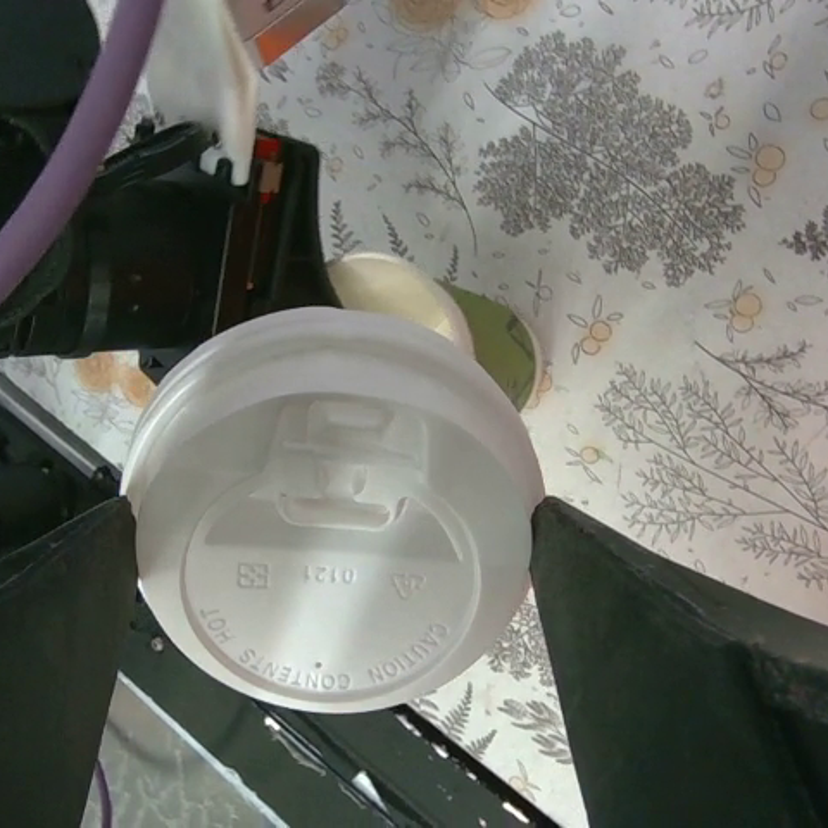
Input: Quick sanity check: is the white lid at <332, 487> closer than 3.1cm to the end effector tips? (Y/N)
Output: Y
